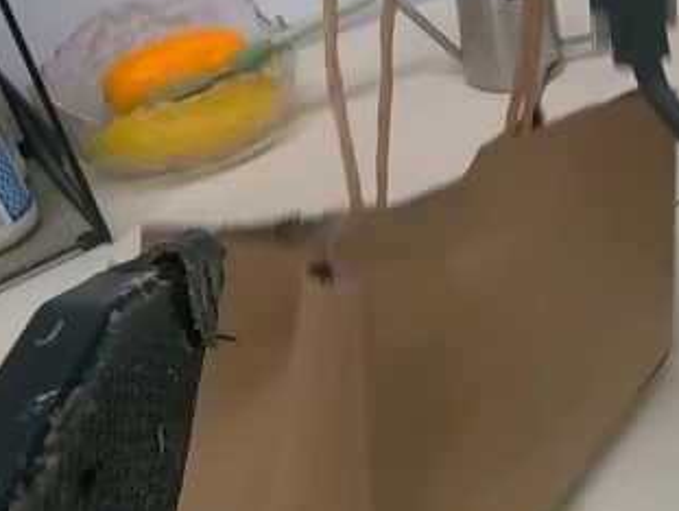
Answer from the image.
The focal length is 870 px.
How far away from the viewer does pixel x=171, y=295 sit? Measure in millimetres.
About 91 millimetres from the camera.
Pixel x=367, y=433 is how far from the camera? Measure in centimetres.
It's about 20.4 centimetres away.
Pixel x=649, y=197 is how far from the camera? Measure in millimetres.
It's about 278 millimetres away.
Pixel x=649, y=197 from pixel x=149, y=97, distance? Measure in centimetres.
Roughly 40.6 centimetres in a straight line.
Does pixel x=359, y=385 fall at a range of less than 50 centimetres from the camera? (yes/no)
Yes.
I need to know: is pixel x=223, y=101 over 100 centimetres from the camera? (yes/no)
No.
